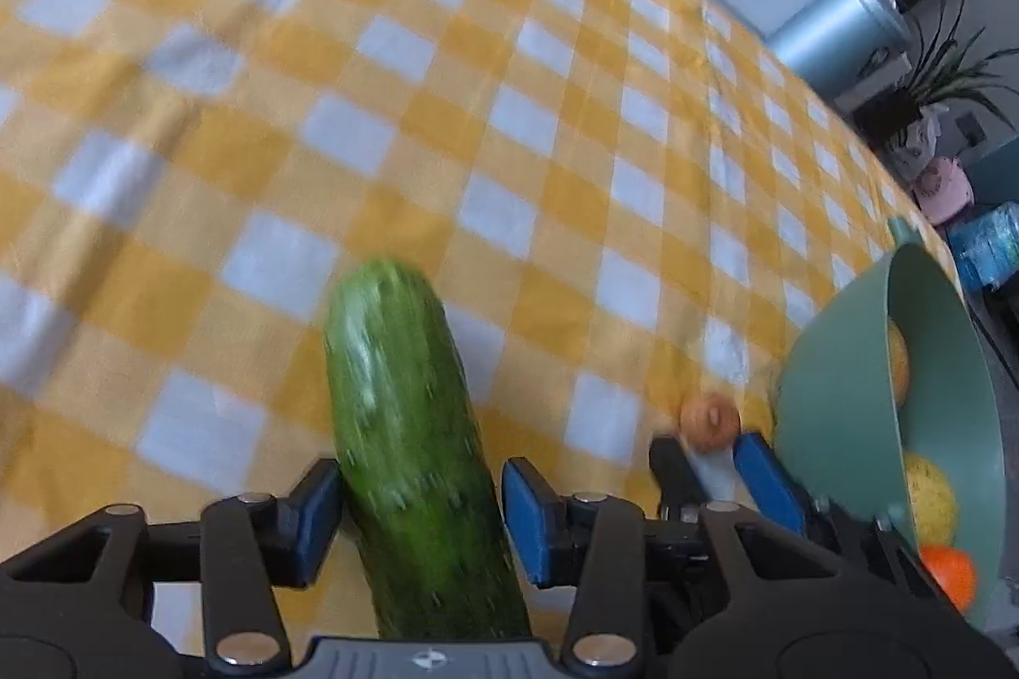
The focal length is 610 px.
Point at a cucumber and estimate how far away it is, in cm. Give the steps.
Location: (409, 435)
Endpoints: (342, 475), (480, 441)
Apparent size = sqrt((480 - 342)^2 + (475 - 441)^2) = 142 px
Real size ≈ 3.4 cm
Depth = focal length * real size / apparent size = 610 * 3.4 / 142 = 14.6 cm
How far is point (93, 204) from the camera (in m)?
0.16
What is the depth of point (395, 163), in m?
0.21
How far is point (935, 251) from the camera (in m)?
0.46
